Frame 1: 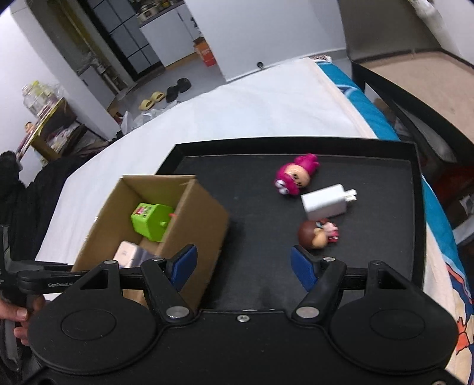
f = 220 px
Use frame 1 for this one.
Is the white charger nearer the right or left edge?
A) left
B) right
B) right
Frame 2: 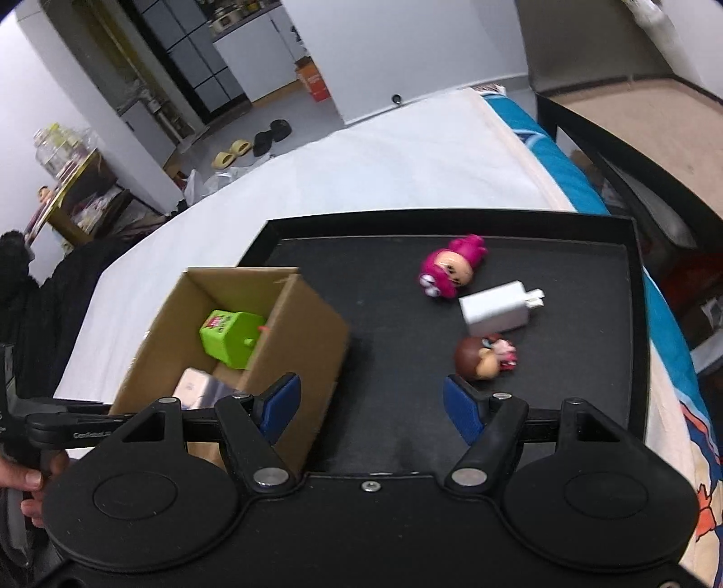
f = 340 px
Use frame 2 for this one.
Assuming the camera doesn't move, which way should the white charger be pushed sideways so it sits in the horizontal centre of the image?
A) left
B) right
A) left
